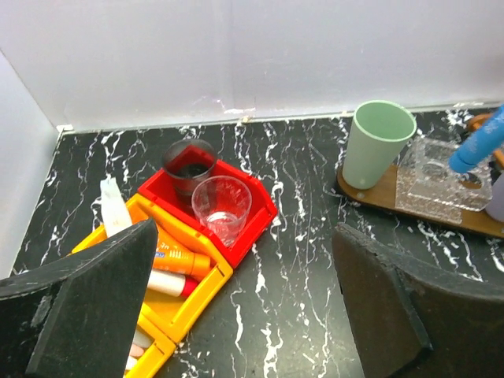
How far do the fingertips need to slide left or right to match up with the wooden tray at <380, 197>? Round it. Tell me briefly.
Looks like 22 cm right.
Lateral shift needed to align the end effector with the dark cup at <190, 161>? Round it. Answer in a sentence.
That's 9 cm left.
which way to nudge the arm for the green cup at <382, 129>, left or right
Answer in a sentence.
I'm going with right.
How much does the wrist need to advance for the fingertips to be even with the dark cup at <190, 161>? Round it. Tell me briefly.
About 28 cm.
How far does the hand have to reach forward to get level with the wooden tray at <380, 197>? Round it. Tell me briefly.
24 cm forward.
Along the approach vector, what's the offset from the TCP to the green cup at <382, 129>? Round it. Tell me briefly.
31 cm.
